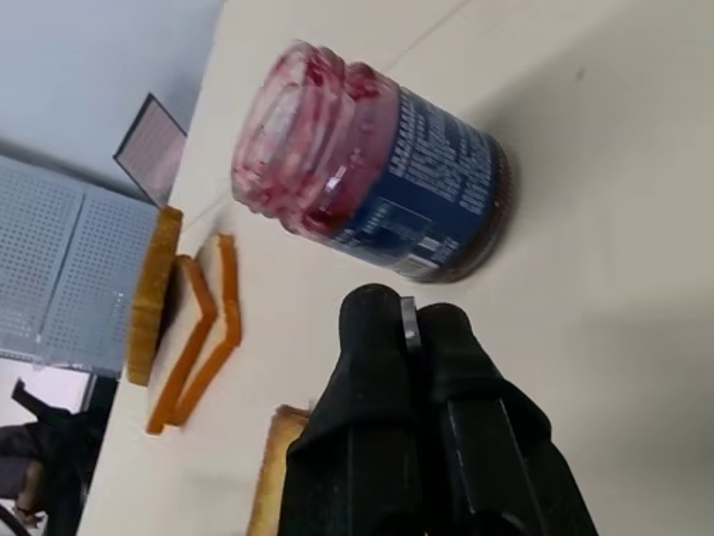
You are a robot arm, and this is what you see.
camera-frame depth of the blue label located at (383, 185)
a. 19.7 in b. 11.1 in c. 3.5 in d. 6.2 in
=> d
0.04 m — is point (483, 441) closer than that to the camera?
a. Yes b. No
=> b
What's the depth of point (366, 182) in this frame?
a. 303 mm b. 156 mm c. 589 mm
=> b
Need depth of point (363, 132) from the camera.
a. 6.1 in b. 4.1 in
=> a
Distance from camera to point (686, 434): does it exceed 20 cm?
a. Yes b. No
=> b
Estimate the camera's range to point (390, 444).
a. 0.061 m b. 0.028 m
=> a
